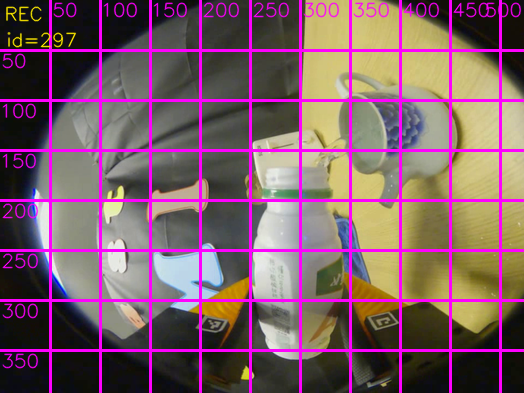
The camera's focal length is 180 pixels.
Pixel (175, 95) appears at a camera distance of 18.2 in.
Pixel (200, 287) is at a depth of 18.1 in.
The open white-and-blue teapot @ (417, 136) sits 2.7 in from the camera.
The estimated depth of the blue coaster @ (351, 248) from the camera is 12.1 in.
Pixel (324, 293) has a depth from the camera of 3.0 in.
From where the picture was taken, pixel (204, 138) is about 24.6 in away.
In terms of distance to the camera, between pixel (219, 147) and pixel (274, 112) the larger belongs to pixel (219, 147).
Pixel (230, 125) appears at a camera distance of 23.2 in.
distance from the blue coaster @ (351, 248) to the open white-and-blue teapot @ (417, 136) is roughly 12.0 in
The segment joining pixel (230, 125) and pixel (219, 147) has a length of 4.3 in.
